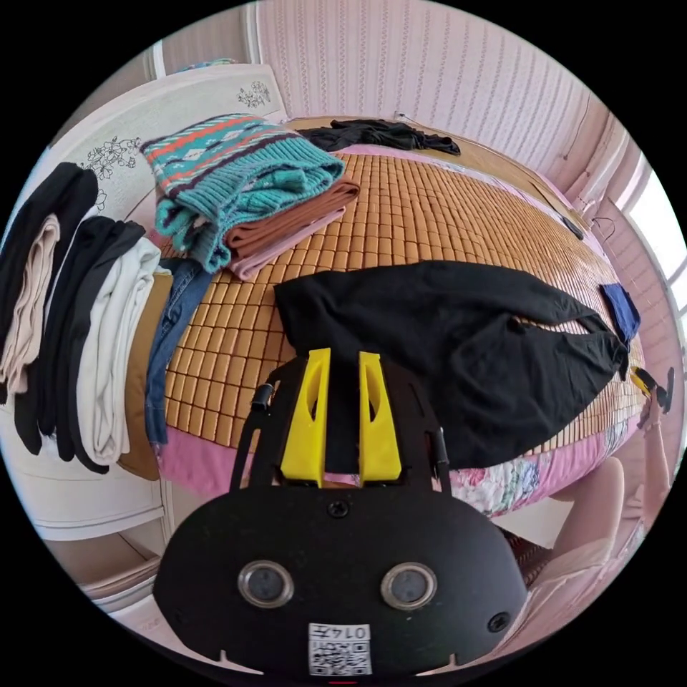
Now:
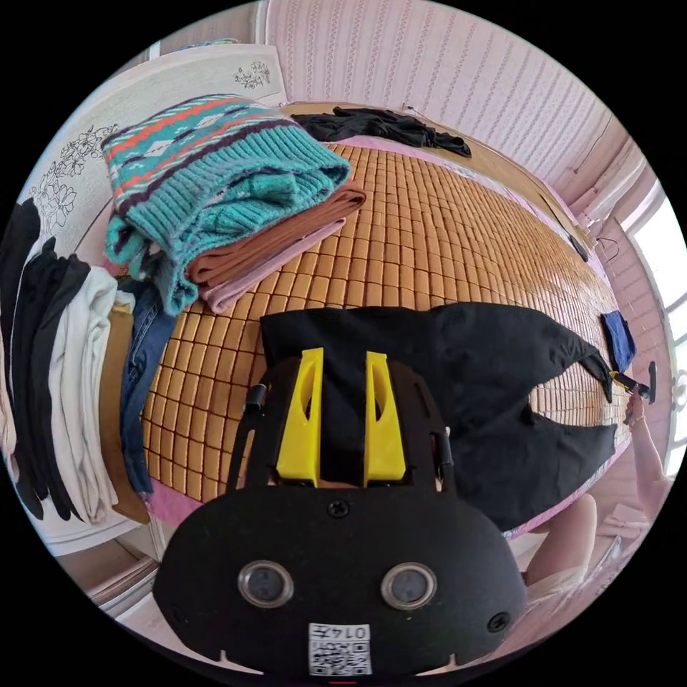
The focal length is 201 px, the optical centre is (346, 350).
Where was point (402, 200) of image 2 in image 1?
[393, 192]
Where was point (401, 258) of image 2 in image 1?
[393, 234]
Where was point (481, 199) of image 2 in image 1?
[468, 188]
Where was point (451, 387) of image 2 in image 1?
[442, 324]
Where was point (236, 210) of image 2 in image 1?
[263, 194]
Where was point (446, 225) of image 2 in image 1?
[432, 209]
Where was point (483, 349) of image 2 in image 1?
[469, 296]
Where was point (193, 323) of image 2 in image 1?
[222, 290]
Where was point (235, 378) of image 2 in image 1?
[257, 326]
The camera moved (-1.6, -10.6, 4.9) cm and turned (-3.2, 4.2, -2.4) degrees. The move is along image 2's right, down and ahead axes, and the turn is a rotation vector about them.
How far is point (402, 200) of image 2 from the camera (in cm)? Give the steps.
Match in image 1: (393, 192)
Lens distortion: too large to triangulate
Depth by eye: about 40.0 cm
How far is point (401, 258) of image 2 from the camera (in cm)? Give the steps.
Match in image 1: (393, 234)
Lens distortion: too large to triangulate
Depth by eye: about 34.0 cm
